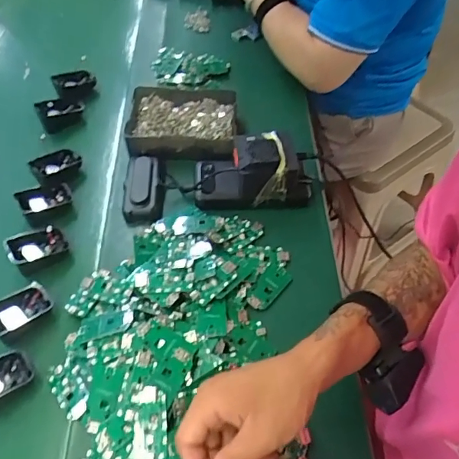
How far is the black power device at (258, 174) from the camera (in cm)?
60.7
